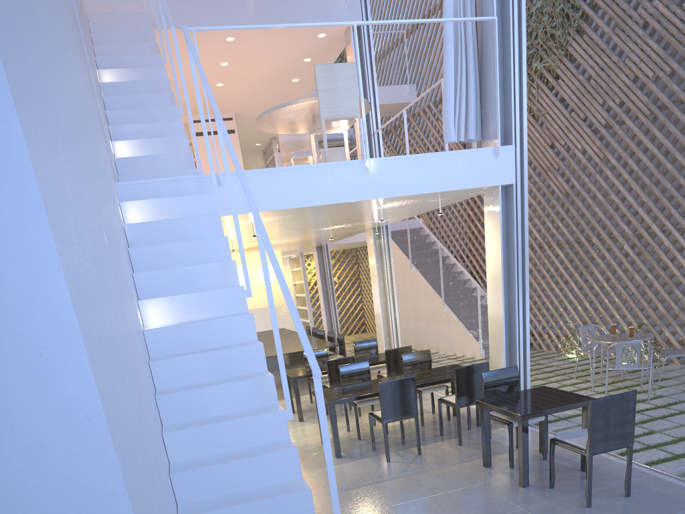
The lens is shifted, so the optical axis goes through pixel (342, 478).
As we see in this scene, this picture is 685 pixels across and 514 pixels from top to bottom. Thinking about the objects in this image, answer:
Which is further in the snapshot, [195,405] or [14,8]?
[195,405]

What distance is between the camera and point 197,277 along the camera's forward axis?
1998mm

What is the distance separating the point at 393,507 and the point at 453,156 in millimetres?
1666

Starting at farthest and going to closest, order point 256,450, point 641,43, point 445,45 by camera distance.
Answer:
point 641,43 → point 445,45 → point 256,450

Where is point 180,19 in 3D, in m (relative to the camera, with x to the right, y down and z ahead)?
(-1.06, -3.00, 3.60)

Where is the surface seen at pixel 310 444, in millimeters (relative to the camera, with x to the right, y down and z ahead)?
(-190, -202, 3297)

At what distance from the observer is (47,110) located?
0.81m

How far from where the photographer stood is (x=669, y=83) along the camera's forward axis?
139 inches

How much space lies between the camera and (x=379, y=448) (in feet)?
10.0

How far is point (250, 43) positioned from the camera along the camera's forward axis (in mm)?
3980

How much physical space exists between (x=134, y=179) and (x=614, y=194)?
3.45 meters

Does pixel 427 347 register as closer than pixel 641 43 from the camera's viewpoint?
No

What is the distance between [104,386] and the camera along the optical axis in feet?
2.47

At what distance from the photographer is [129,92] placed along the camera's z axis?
2.99 m

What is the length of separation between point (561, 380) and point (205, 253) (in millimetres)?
2826

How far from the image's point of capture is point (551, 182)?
460 cm

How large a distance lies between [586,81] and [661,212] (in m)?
1.20

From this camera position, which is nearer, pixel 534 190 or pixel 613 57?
pixel 613 57

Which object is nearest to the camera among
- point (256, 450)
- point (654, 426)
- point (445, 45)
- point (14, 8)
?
point (14, 8)

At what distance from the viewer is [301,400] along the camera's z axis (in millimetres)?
4505

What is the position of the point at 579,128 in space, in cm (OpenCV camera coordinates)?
(182, -268, 422)

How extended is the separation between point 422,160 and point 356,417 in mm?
1332

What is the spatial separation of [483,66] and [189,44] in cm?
139
